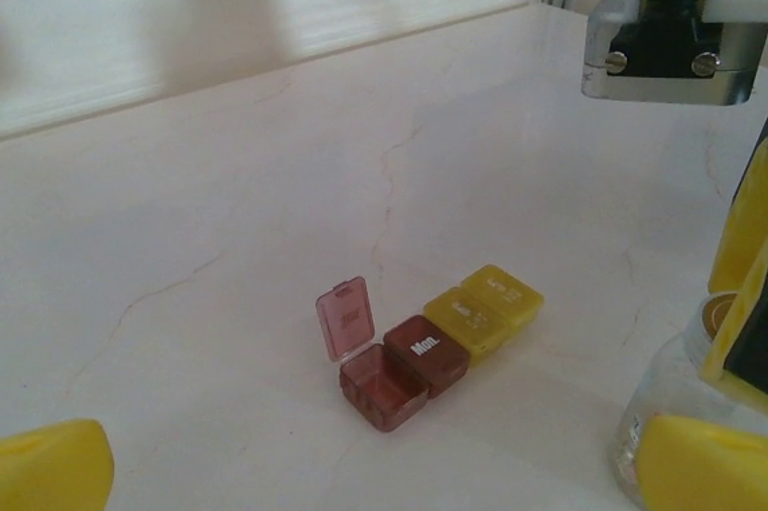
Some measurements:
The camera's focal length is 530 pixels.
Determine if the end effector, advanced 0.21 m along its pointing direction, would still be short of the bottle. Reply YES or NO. NO
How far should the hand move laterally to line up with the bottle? 0.111 m to the right
